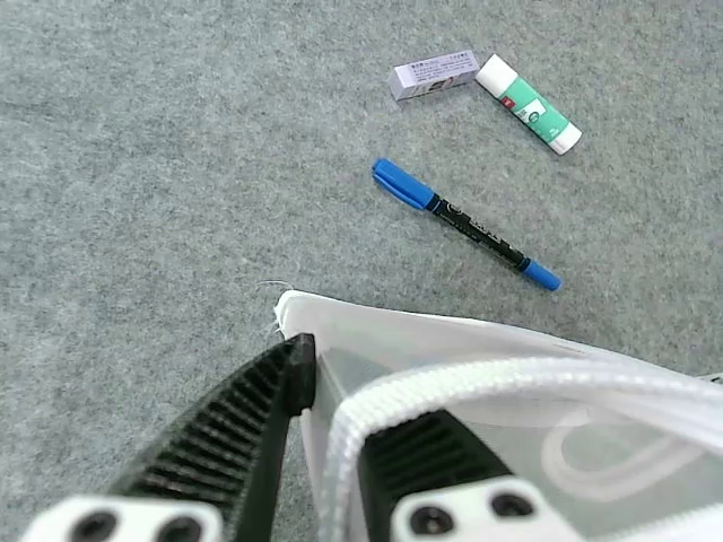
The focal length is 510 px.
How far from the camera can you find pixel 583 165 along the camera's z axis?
320 mm

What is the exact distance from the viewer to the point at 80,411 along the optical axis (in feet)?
0.79

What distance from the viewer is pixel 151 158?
0.26m

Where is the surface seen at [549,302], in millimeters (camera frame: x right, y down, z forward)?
(120, 21, 304)

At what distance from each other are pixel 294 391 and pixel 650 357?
28.2cm

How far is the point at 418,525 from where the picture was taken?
0.07 m

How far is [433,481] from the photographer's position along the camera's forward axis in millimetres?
86

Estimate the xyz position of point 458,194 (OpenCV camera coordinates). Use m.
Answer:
(0.064, -0.041, 0.297)

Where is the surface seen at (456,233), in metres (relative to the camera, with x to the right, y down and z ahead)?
(0.063, -0.019, 0.295)

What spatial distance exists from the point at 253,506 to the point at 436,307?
0.691 ft

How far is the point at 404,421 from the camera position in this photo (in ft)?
0.33

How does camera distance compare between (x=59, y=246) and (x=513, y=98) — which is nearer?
(x=59, y=246)

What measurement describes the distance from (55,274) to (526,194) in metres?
0.26

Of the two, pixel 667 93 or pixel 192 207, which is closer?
pixel 192 207

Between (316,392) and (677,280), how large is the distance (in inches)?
11.70

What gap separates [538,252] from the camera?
1.001 ft

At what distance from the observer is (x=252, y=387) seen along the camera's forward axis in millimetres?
110

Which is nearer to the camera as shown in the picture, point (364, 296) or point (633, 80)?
point (364, 296)

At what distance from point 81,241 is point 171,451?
0.19 m

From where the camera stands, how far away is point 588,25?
13.10 inches

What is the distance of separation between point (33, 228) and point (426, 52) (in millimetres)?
231
